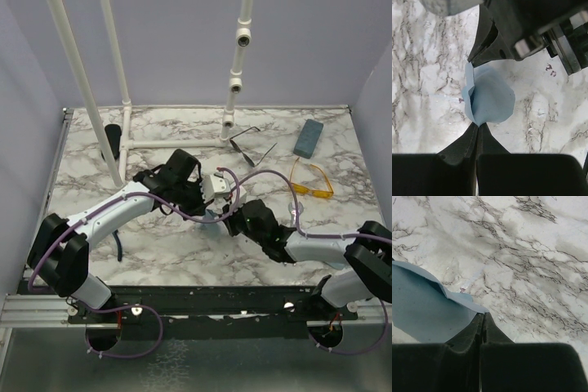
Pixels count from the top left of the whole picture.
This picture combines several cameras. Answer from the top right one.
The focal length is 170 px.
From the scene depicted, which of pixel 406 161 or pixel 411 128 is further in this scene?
pixel 411 128

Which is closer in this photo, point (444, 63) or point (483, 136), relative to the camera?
point (483, 136)

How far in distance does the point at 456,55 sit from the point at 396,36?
87 millimetres

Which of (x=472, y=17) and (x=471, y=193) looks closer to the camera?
(x=471, y=193)

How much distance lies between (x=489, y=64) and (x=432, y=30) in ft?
0.303

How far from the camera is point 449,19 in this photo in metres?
0.243

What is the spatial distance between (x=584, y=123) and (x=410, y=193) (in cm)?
28.7

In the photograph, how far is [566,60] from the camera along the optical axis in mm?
83

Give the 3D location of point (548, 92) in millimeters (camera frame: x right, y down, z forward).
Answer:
(87, -8, 259)

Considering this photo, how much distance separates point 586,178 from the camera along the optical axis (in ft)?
0.925

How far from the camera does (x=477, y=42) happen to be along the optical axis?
0.497 feet

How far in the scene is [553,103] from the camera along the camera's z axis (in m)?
0.261

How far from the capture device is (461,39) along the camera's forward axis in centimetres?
24.6

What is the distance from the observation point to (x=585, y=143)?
0.270 metres

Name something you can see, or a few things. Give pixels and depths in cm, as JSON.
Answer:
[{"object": "small light blue cloth", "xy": [493, 100], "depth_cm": 16.1}]

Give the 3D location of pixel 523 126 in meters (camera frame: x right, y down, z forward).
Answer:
(0.051, 0.044, 0.263)

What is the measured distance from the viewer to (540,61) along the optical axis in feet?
0.832

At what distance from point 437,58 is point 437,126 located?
10.1cm
